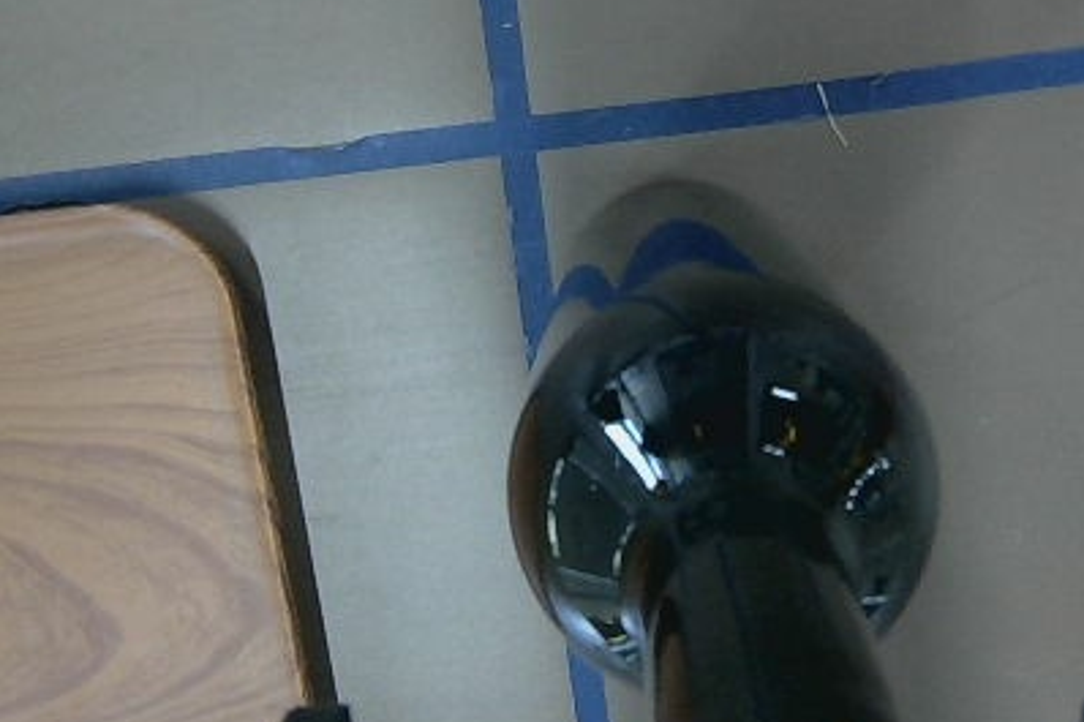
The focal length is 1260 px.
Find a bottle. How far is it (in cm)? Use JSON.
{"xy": [723, 475], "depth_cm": 18.6}
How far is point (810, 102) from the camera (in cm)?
34.8
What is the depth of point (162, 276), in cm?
35.7
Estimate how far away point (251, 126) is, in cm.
35.0
